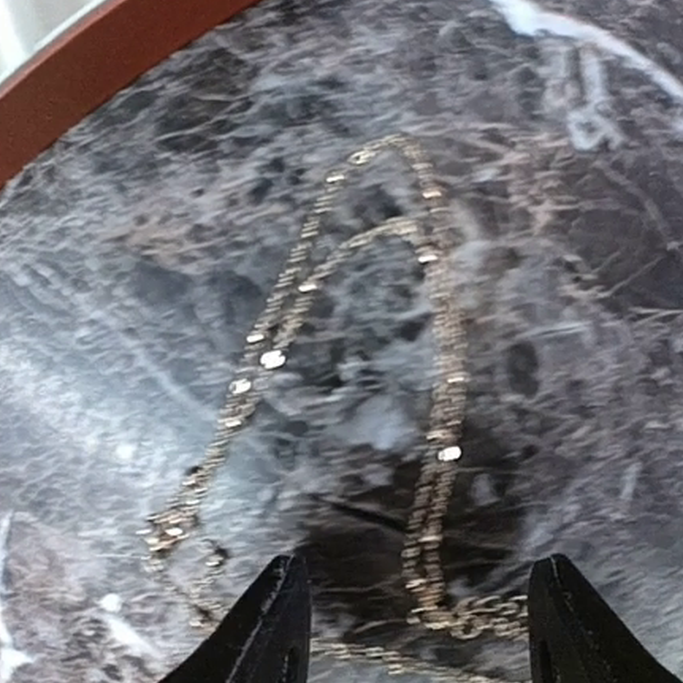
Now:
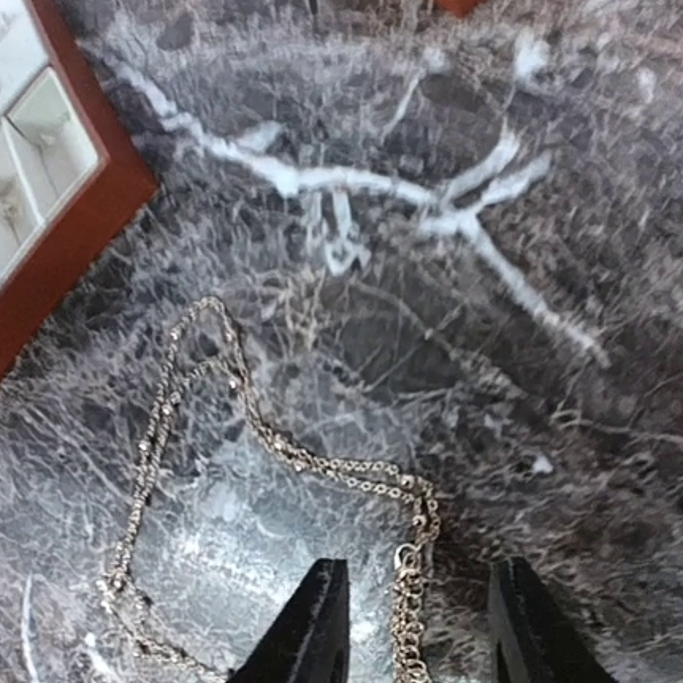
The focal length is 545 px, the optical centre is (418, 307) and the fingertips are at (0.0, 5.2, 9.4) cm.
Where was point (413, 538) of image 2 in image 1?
[617, 471]
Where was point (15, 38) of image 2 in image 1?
out of view
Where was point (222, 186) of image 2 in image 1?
out of view
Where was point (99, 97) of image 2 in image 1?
out of view
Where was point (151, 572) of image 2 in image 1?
[236, 517]
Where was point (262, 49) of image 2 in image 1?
out of view
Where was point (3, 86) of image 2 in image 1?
out of view
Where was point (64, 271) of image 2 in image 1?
[135, 57]
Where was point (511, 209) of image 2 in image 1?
out of view
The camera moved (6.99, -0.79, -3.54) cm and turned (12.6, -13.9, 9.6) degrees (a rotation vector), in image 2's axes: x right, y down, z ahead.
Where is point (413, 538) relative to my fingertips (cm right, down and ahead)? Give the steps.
In image 1: (617, 471)
Lens distortion: large, but it has little effect on this depth
Without the rotation = (617, 471) rotated by (-12.6, 13.9, -9.6) degrees = (860, 591)
Shift in x = 860 − 413 = 447 px
Pixels from centre = 860 − 418 = 442 px
Depth = (focal length × move right − pixels from centre × move ahead) / shift = (545 × 6.99 − 442 × (-3.54)) / 447 = (3809.55 − (-1564.68)) / 447 = 5374.23 / 447 = 12.0 cm
Right of the camera ≈ -0.1 cm
Down from the camera ≈ 5.4 cm
From the fingertips = (right, down, depth) − fingertips = (-0.1, 5.4, 12.0) − (0.0, 5.2, 9.4) = (-0.1, 0.2, 2.6) cm
If I closed now, would that point be between the fingertips? no
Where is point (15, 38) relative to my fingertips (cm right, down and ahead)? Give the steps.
In image 1: out of view, so can't triangulate
Estimated depth ≈ 14.3 cm
Right of the camera ≈ -14.6 cm
Down from the camera ≈ -9.7 cm
From the fingertips = (right, down, depth) − fingertips = (-14.6, -9.7, 14.3) − (0.0, 5.2, 9.4) = (-14.6, -14.9, 4.9) cm
If I closed now, would that point be between the fingertips? no
